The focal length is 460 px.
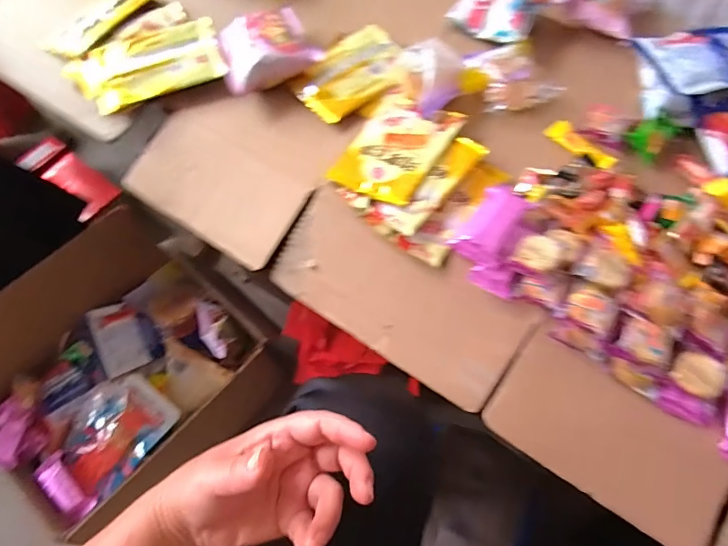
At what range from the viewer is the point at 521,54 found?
0.579 meters

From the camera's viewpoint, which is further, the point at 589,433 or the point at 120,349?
the point at 120,349

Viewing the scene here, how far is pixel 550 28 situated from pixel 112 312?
802 mm

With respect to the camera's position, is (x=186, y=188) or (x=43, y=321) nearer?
(x=186, y=188)

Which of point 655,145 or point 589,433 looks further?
point 655,145

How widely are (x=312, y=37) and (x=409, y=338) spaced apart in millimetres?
414

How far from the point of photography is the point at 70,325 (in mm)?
717

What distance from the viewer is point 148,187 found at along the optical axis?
0.563 m

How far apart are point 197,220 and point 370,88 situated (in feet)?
0.888

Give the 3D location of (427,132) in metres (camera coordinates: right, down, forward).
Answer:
(0.076, -0.169, 0.549)

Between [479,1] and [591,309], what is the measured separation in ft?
1.447

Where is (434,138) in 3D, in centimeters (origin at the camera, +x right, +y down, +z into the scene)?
(8.1, -15.7, 53.2)

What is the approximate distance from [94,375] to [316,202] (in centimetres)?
48.9

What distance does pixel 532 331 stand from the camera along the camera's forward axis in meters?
0.471

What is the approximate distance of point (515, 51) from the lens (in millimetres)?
581

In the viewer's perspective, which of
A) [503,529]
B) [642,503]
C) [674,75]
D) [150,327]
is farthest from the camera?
[150,327]

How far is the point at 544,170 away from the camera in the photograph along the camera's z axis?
0.526m

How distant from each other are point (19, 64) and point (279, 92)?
36.5 centimetres

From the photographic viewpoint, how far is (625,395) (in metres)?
0.452

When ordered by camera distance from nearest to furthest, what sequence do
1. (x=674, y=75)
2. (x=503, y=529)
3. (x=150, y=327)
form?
(x=674, y=75) → (x=503, y=529) → (x=150, y=327)

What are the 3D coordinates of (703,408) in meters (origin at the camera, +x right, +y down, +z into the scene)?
(0.315, 0.126, 0.425)

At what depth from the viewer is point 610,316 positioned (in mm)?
436

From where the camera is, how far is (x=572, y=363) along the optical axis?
1.529ft
